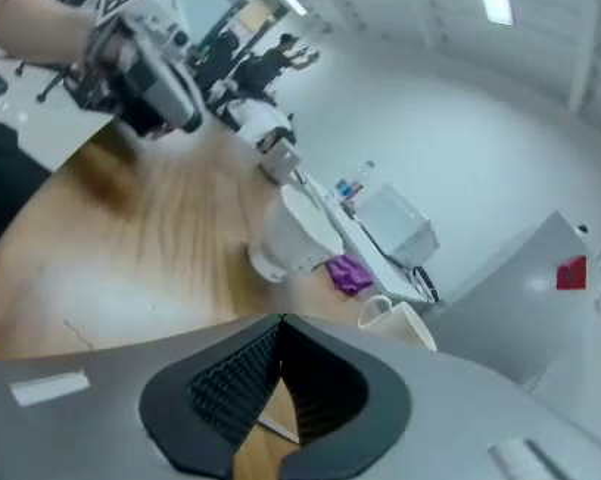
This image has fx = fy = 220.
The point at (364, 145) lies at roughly 213.0 cm from the camera.
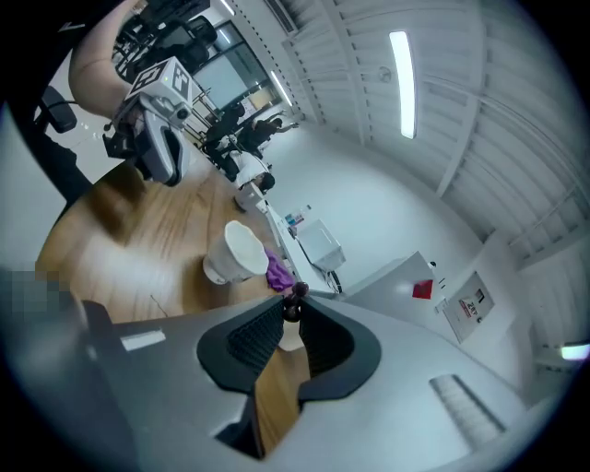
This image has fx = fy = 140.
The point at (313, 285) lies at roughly 72.7 cm from the camera.
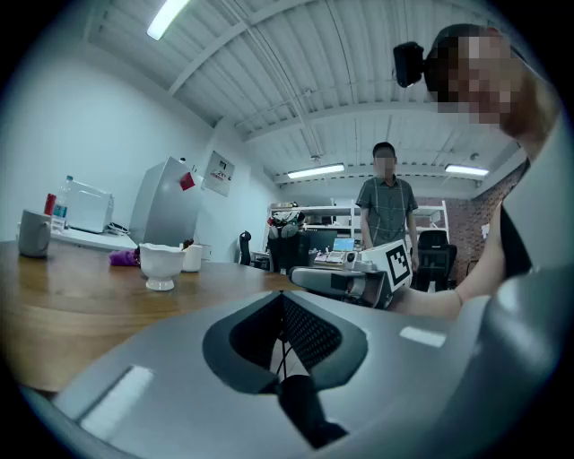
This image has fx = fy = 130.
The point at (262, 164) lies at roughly 294.7 cm from the camera.
